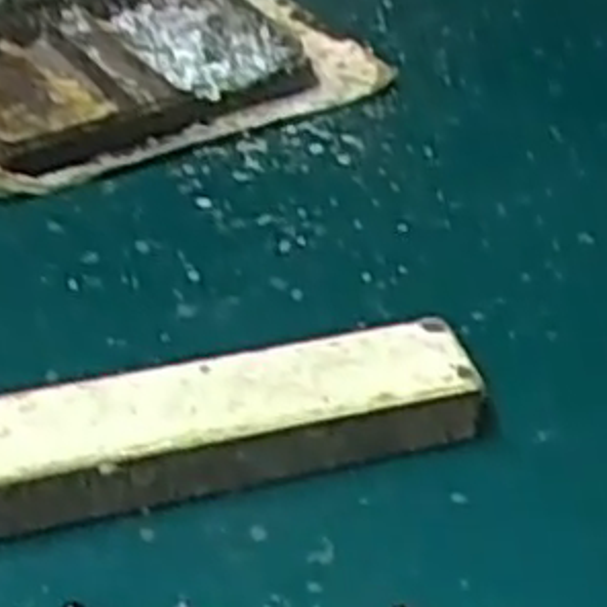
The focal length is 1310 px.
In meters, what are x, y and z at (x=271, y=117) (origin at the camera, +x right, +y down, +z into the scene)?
(-0.010, -0.058, 0.422)

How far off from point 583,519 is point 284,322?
3.83 inches

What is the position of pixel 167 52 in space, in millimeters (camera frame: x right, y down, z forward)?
(-43, -79, 432)

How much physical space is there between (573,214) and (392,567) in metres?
0.154

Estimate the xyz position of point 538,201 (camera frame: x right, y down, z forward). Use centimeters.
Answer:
(7.2, -3.1, 40.0)

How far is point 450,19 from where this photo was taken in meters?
0.480

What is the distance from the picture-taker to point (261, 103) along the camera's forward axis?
1.388 feet

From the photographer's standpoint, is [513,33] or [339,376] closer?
[339,376]

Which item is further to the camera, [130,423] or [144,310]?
[144,310]

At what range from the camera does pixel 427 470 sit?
30.4 cm

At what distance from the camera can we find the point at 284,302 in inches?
13.94

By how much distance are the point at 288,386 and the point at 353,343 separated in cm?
2.3

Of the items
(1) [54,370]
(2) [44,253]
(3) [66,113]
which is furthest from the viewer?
(3) [66,113]

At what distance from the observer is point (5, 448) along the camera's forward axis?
0.916 ft

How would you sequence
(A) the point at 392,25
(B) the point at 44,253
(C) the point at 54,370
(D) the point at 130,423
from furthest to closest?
(A) the point at 392,25 → (B) the point at 44,253 → (C) the point at 54,370 → (D) the point at 130,423

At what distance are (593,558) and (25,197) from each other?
0.193m

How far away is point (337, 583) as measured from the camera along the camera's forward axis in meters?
0.276

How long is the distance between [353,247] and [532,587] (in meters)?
0.128

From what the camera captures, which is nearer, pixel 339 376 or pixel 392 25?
pixel 339 376

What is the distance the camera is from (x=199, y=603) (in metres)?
0.270

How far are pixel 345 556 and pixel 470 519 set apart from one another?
1.26 inches

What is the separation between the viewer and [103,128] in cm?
39.2

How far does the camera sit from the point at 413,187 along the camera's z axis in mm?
398
